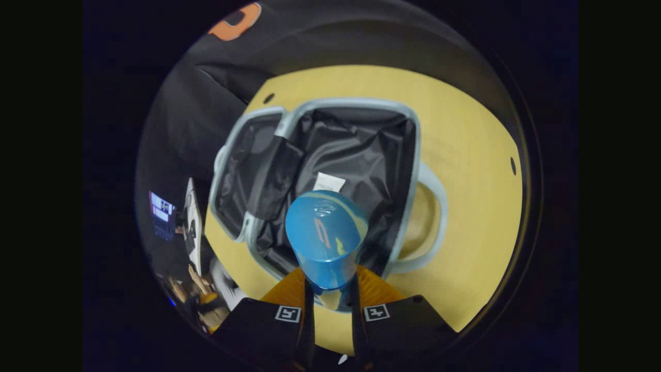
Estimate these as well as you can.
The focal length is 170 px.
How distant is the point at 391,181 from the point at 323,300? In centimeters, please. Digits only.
21.5
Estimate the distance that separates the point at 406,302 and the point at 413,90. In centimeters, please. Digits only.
46.6
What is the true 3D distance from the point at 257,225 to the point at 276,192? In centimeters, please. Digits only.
8.0
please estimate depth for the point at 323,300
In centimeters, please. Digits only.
11.9
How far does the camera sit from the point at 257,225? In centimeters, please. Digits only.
30.4
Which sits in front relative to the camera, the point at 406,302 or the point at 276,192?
point at 406,302
